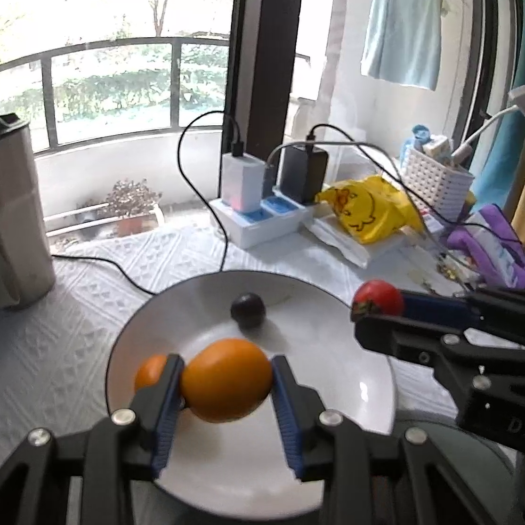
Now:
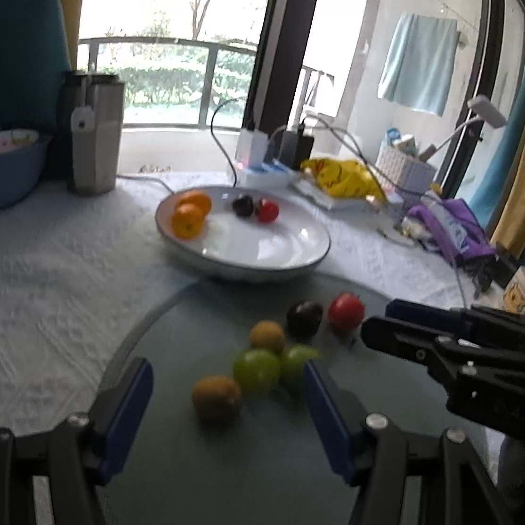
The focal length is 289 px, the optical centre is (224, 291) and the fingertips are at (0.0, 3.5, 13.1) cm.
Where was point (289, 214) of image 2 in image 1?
[316, 311]
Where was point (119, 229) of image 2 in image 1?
[64, 387]
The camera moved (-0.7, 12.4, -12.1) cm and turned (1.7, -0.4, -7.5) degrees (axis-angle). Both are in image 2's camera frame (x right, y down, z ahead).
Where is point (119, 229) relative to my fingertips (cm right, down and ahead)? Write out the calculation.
In image 1: (64, 387)
Lens distortion: too large to triangulate
Estimated depth ~ 29.2 cm
Right of the camera ~ -11.2 cm
Down from the camera ~ -6.7 cm
From the fingertips = (right, down, depth) - fingertips = (-11.2, -6.7, 29.2) - (0.0, 3.5, 13.1) = (-11.2, -10.2, 16.1) cm
If I closed now, would that point be between the fingertips? no
